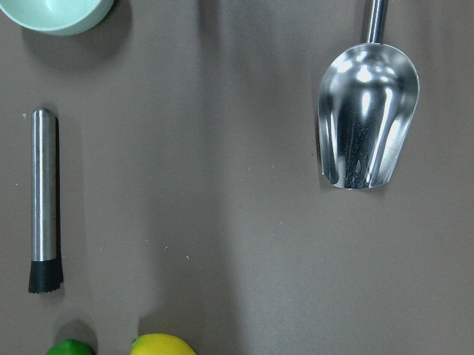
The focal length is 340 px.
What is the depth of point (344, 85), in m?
0.34
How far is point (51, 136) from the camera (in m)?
0.39
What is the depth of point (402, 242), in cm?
37.0
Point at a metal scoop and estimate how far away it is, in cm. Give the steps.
Location: (369, 88)
Opposite edges: (322, 80), (413, 110)
Apparent size = √((413 − 322)² + (110 − 80)²) = 96 px
Physical size ≈ 9.4 cm
Depth = focal length × physical size / apparent size = 340 × 9.4 / 96 = 33.3 cm
